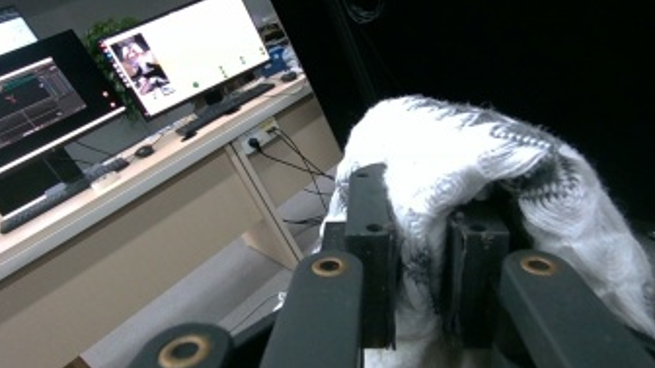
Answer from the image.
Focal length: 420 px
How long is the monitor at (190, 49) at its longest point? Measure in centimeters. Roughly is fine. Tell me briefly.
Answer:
59 cm, roughly.
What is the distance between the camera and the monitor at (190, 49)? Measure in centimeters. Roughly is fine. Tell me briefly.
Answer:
179 cm from the camera.
